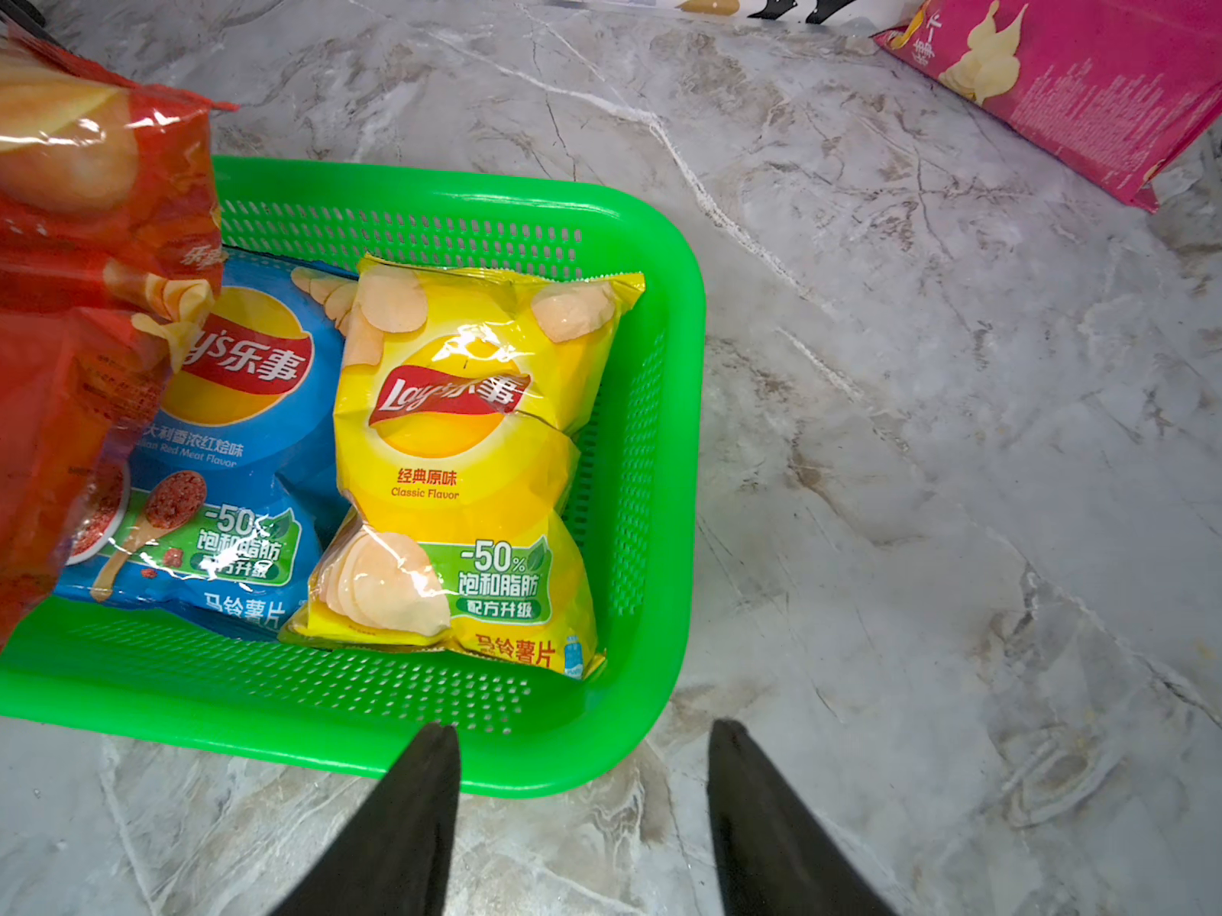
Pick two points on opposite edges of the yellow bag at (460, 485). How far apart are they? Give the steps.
Physical span ≈ 18.2 cm
Endpoints: (442, 647), (484, 270)
Span in the image = √((484 - 442)² + (647 - 270)²) = 379 px
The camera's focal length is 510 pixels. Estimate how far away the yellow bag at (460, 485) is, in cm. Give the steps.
Depth = focal length · physical span / span in the image = 510 · 18.2 / 379 = 24.5 cm
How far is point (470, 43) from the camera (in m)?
0.451
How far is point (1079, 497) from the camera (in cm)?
30.9
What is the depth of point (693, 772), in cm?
27.2
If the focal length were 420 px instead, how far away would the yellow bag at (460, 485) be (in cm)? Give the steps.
Depth = focal length · physical span / span in the image = 420 · 18.2 / 379 = 20.2 cm
